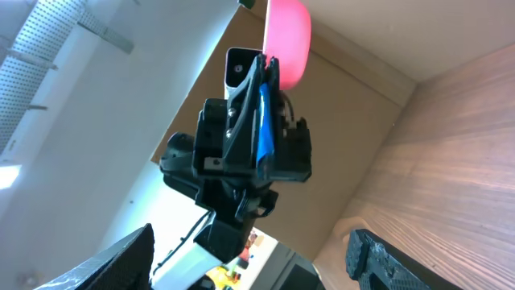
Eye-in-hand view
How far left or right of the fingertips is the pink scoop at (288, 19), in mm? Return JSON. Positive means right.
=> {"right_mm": 22}
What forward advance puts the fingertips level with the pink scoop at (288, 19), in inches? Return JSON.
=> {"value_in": 5.0}
